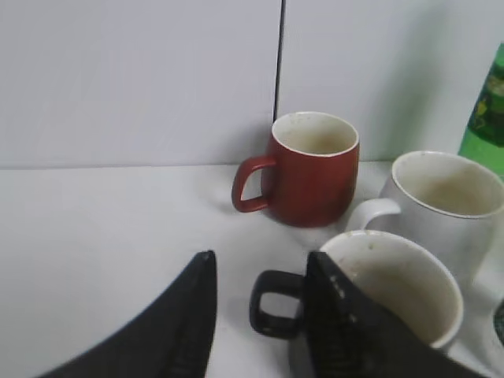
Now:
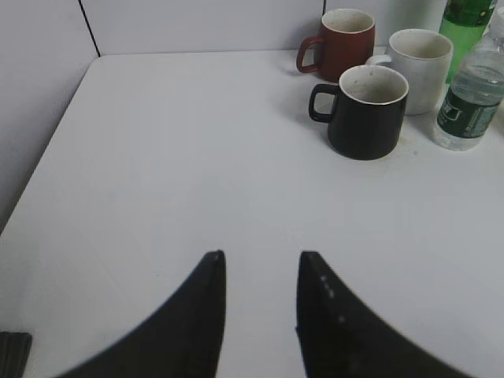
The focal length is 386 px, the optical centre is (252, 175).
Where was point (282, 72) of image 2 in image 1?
[211, 207]
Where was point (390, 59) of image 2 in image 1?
[398, 209]
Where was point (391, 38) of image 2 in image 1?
[394, 168]
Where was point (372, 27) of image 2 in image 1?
[356, 146]
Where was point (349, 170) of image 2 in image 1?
out of view
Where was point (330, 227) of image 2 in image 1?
out of view
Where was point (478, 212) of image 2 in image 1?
out of view
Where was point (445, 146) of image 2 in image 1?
out of view
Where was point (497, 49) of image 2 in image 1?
out of view
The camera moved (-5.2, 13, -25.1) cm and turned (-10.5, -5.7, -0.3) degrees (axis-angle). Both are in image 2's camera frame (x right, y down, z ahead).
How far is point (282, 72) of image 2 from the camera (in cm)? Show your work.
In image 1: (211, 207)
Lens distortion: small
With the camera's turn undone = (211, 207) rotated by (10.5, 5.7, 0.3) degrees = (250, 136)
Shift in y = 136 - 72 = 64 px
Pixels from centre = 136 - 175 = -39 px
Depth = (focal length · move down - pixels from centre · move ahead) / shift = (386 · 13 - (-39) · (-25.1)) / 64 = (5018 - 978.9) / 64 = 4039.1 / 64 = 63.1 cm
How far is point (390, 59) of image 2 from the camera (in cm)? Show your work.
In image 1: (398, 209)
Lens distortion: small
With the camera's turn undone = (398, 209) rotated by (10.5, 5.7, 0.3) degrees = (444, 139)
Shift in y = 139 - 59 = 80 px
Pixels from centre = 139 - 175 = -36 px
Depth = (focal length · move down - pixels from centre · move ahead) / shift = (386 · 13 - (-36) · (-25.1)) / 80 = (5018 - 903.6) / 80 = 4114.4 / 80 = 51.4 cm
